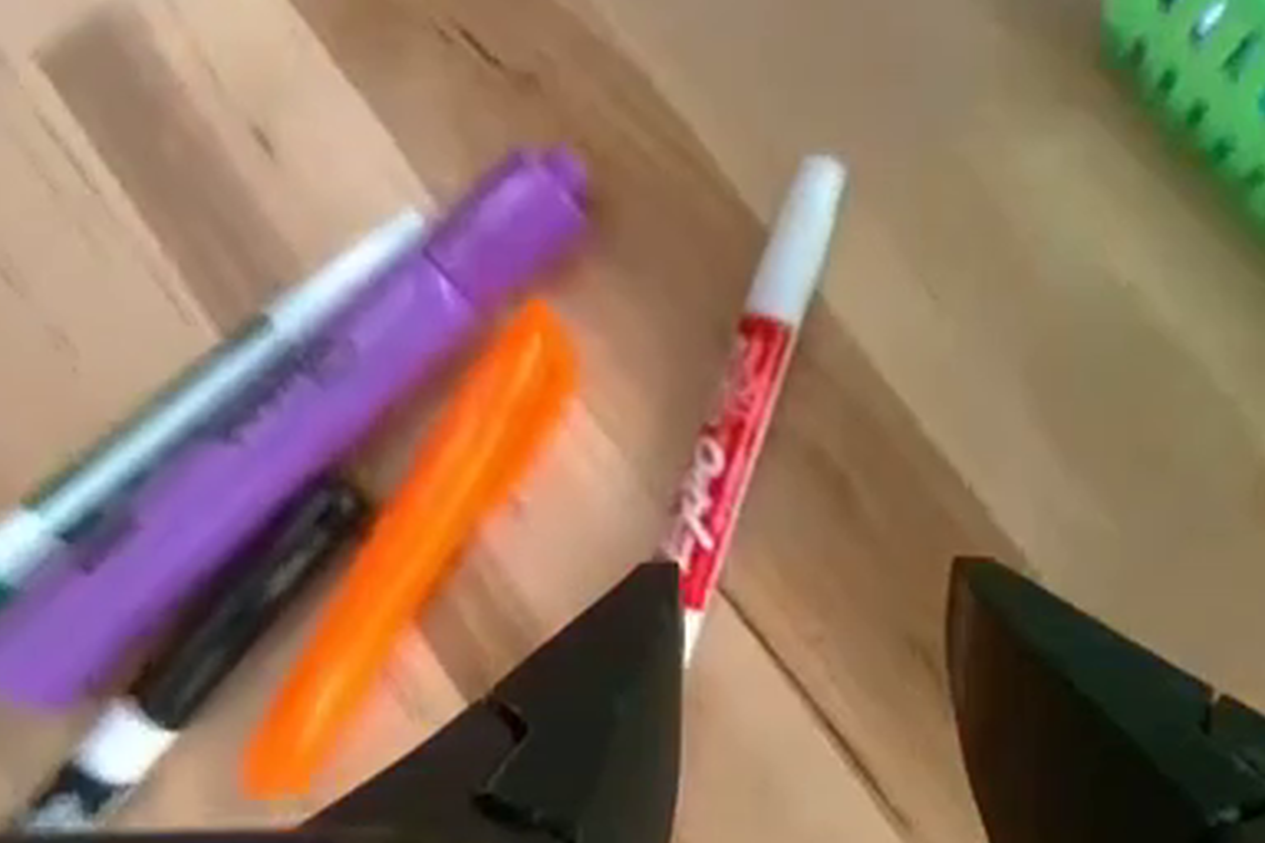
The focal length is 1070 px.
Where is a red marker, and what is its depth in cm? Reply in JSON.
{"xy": [729, 439], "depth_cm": 17.8}
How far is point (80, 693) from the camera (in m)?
0.17
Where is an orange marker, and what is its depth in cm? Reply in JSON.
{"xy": [502, 413], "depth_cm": 17.7}
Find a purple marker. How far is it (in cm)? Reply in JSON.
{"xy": [107, 594], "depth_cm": 16.5}
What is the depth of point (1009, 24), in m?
0.19
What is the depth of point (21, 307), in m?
0.19
